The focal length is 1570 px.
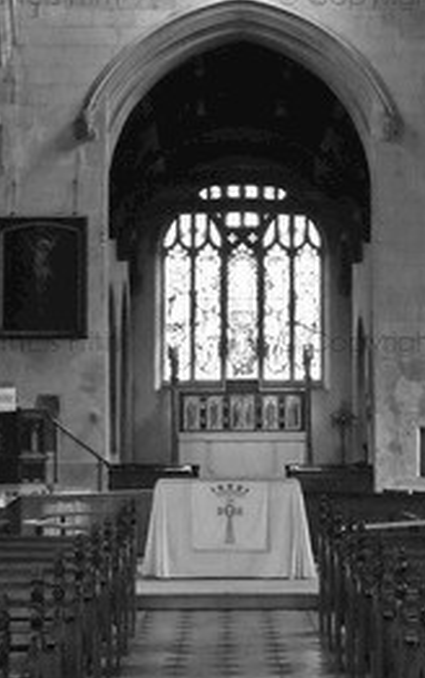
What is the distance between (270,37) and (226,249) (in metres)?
12.0

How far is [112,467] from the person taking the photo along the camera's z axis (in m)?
23.0

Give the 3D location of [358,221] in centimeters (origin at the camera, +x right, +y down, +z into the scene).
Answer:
(296, -238, 3170)

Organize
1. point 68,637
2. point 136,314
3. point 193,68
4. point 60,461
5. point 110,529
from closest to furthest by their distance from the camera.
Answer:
point 68,637
point 110,529
point 60,461
point 193,68
point 136,314

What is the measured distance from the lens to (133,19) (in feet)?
73.1

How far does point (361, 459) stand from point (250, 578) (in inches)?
608

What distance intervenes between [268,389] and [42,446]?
500 inches

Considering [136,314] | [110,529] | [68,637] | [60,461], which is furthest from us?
[136,314]

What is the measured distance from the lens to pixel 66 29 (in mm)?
22324

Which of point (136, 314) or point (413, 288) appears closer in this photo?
point (413, 288)

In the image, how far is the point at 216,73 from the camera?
28.6 metres

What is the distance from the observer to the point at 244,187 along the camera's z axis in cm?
3456

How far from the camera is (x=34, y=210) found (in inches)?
868

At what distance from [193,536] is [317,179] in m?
18.3

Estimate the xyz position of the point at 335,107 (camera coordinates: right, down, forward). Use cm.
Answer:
(221, -416, 2818)

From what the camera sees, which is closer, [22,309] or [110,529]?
[110,529]

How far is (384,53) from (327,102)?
639 centimetres

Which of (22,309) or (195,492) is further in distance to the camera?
(22,309)

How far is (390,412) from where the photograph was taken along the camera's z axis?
21.9m

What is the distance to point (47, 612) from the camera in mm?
7404

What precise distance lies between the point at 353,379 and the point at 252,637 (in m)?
20.3

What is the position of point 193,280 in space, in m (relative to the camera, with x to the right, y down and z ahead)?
(-0.42, -1.28, 34.41)

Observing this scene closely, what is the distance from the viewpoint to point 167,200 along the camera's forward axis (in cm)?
3389
